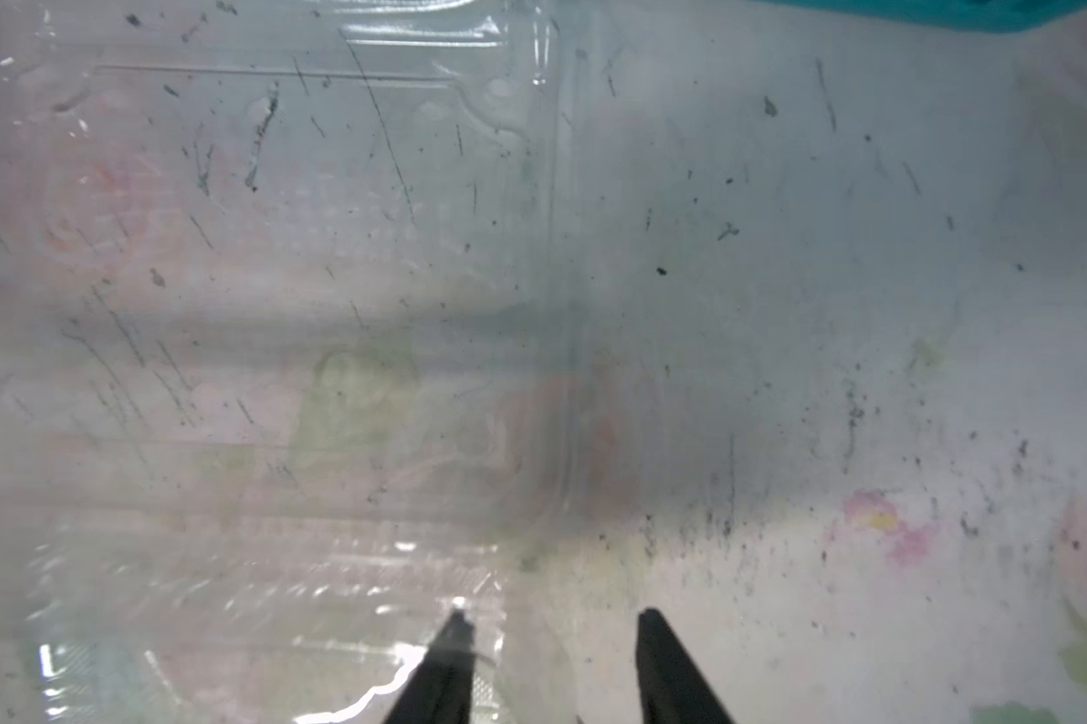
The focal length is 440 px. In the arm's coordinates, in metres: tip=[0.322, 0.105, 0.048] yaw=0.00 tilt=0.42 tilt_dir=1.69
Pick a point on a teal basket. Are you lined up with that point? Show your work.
Teal basket: at (1007, 0)
Going straight down, the gripper lands at: (549, 552)
Gap right in the picture ≈ 0.109 m
Gap up in the picture ≈ 0.134 m
Picture right, in the arm's axes = (cos(yaw), sin(yaw)) = (cos(0.00), sin(0.00)) = (1.000, 0.000)
Picture up, in the arm's axes = (-sin(yaw), cos(yaw)) = (0.000, 1.000)
Move = gap right * picture right + gap up * picture up = 0.109 * (1.000, 0.000) + 0.134 * (0.000, 1.000) = (0.109, 0.134) m
New position = tip + move = (0.322, 0.105) + (0.109, 0.134) = (0.431, 0.239) m
Distance to move = sqrt(0.109^2 + 0.134^2) = 0.173 m
Lined up (within 0.02 m)? 0.173 >= 0.02, so no
